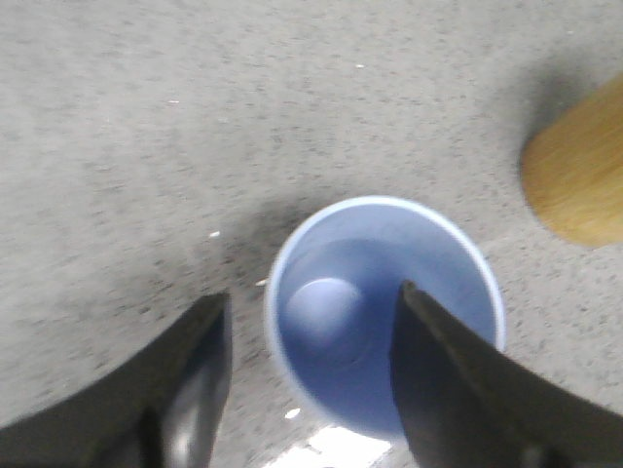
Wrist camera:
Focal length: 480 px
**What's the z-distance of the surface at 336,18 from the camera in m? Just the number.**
0.301

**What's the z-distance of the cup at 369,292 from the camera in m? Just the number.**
0.241

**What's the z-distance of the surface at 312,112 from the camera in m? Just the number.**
0.282

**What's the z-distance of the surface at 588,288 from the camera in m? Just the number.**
0.279

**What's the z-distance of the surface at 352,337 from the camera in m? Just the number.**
0.244

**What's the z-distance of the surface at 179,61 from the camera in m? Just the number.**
0.277

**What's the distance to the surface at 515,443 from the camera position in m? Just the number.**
0.064

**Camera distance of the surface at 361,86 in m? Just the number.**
0.292

